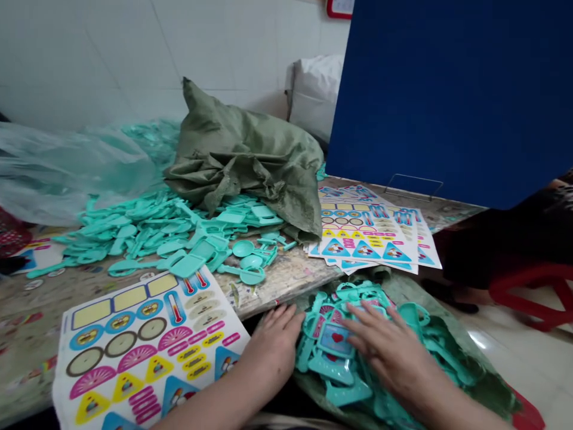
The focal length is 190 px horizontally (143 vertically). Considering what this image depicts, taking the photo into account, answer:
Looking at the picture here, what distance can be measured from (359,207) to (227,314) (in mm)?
472

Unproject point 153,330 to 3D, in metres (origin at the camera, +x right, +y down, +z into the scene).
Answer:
(-0.196, 0.228, 0.278)

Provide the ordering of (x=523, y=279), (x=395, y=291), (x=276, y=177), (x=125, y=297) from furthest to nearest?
(x=523, y=279) → (x=276, y=177) → (x=395, y=291) → (x=125, y=297)

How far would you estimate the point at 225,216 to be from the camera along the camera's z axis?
1.459ft

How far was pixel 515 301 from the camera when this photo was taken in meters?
0.797

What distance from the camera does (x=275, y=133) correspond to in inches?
28.08

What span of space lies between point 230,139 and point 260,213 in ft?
1.363

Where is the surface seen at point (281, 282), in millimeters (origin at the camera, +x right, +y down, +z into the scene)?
(-8, 171, 350)

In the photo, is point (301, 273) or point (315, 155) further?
point (315, 155)

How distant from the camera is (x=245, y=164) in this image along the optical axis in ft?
1.836

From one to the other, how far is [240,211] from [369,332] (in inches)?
15.18

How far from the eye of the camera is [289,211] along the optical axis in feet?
1.574

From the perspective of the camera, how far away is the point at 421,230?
462 millimetres

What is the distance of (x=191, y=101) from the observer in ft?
2.299

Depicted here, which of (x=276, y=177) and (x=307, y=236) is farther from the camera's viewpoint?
(x=276, y=177)

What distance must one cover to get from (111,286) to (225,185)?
0.330 m

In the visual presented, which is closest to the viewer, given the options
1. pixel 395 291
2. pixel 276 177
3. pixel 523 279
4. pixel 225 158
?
pixel 395 291

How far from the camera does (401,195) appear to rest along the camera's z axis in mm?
638

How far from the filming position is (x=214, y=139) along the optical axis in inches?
25.51

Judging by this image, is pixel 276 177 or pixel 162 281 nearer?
pixel 162 281

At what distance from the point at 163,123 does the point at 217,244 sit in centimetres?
74.8

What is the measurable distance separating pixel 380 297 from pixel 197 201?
0.520 metres

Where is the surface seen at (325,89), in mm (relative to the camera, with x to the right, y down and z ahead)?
(163, -681, 789)
